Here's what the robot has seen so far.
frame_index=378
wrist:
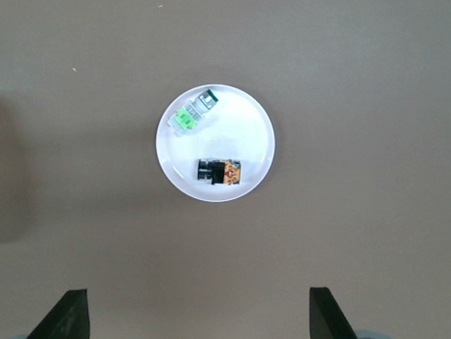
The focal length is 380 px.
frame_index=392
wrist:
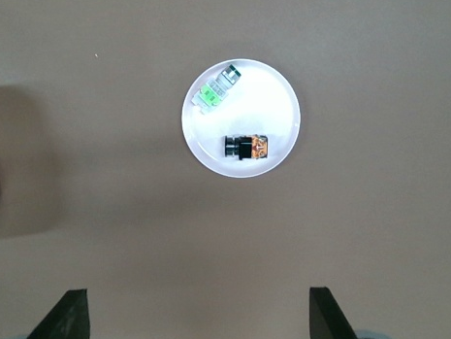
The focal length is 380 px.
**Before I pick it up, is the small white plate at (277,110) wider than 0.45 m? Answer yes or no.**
no

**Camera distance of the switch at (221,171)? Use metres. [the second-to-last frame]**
around 0.59 m

